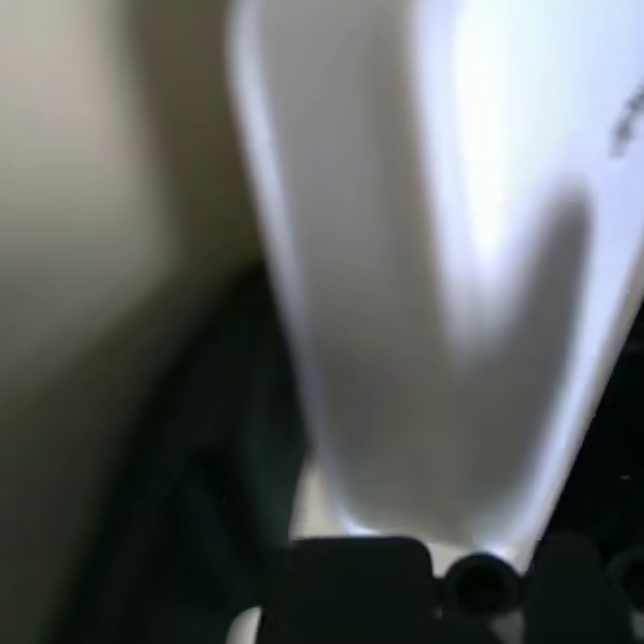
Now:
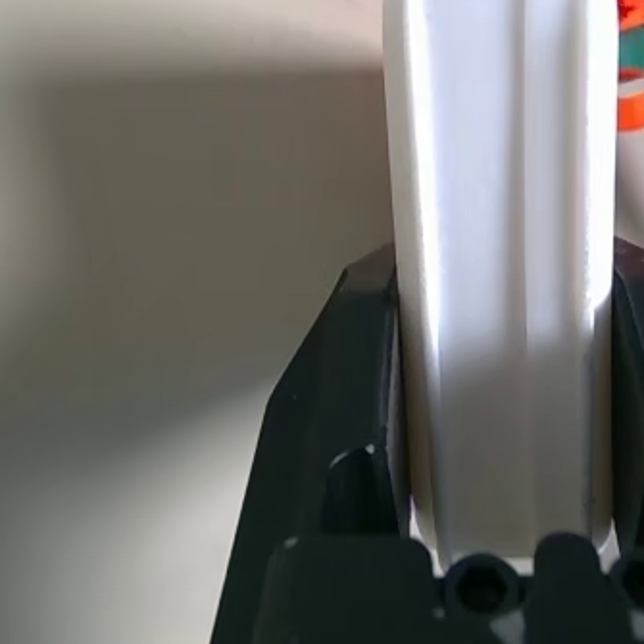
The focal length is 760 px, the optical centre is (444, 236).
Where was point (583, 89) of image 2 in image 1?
moved
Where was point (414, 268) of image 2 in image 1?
moved
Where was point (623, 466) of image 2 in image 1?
on the gripper
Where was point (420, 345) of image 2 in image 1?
moved
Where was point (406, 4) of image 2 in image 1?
moved
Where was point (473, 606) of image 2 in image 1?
on the gripper
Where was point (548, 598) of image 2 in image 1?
on the gripper
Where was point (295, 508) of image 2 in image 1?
on the gripper
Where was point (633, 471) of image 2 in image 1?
on the gripper
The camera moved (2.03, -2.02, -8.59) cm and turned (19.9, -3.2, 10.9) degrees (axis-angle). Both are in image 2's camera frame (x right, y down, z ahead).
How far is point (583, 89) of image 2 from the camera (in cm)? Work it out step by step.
Same point in image 1: it moved, so can't triangulate
Depth by eye ~ 9.0 cm
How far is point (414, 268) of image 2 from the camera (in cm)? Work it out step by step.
Same point in image 1: it moved, so can't triangulate
Depth by eye ~ 9.7 cm
